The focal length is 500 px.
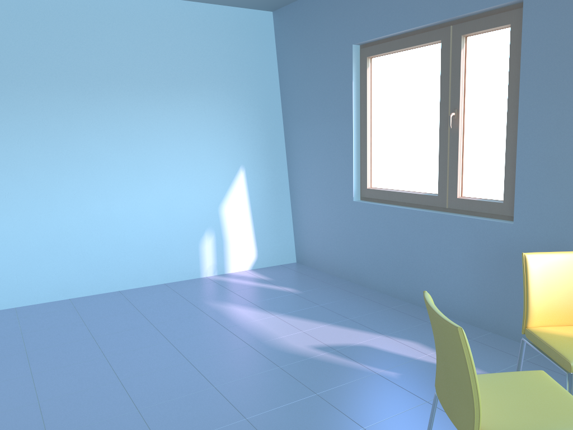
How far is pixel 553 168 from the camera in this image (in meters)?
2.69

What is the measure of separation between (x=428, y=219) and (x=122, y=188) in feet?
8.15

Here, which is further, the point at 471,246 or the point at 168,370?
the point at 471,246

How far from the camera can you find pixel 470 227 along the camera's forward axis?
319cm

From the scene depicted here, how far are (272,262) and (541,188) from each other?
2.73 metres

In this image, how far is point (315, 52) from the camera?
4.42 metres

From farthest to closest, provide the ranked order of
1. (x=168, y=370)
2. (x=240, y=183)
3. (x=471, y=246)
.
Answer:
1. (x=240, y=183)
2. (x=471, y=246)
3. (x=168, y=370)

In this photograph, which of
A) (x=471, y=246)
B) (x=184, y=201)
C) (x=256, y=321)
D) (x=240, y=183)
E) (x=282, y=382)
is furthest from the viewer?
(x=240, y=183)

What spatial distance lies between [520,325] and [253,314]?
5.72ft

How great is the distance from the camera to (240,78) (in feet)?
15.6

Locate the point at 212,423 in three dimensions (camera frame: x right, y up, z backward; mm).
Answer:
(-330, -928, -2208)

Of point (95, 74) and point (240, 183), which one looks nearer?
point (95, 74)

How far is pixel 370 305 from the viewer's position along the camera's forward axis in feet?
12.1

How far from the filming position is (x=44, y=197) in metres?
3.86

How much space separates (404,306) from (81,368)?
2.21 metres

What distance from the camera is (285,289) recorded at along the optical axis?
13.6 ft

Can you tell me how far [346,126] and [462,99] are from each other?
1.12m

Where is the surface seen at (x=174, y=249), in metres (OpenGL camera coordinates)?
(-1.00, -0.31, -4.42)

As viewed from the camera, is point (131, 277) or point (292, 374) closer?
point (292, 374)

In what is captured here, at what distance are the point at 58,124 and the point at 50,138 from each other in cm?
12

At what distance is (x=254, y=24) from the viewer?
4.85 meters

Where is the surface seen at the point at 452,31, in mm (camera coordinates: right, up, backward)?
(1081, 1190, -3221)

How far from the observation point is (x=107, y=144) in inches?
162
